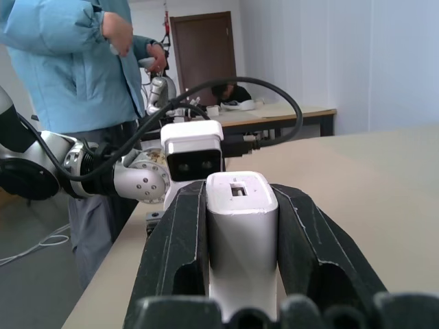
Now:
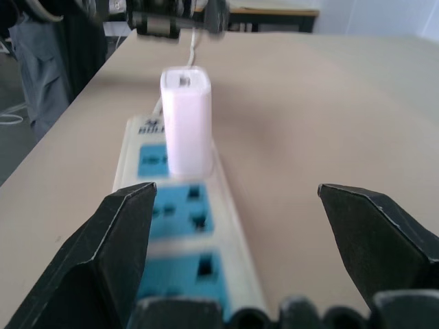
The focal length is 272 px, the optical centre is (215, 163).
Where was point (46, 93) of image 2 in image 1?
[88, 219]
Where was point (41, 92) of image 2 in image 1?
[84, 218]
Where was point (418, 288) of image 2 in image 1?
on the gripper
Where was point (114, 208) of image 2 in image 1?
on the gripper
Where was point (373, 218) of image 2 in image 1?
on the gripper
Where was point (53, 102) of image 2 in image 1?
[95, 227]
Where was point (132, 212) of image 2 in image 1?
on the gripper
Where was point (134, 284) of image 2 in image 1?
on the gripper
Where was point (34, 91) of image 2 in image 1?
[78, 218]
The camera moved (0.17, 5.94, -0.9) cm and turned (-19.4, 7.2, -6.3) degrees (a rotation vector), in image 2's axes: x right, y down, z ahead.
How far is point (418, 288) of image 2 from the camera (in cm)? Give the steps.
Match in image 1: it moves with the camera, so can't triangulate
Depth by eye ≈ 6.0 cm
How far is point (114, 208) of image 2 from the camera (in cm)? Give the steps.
Match in image 1: it moves with the camera, so can't triangulate
Depth by eye ≈ 7.2 cm
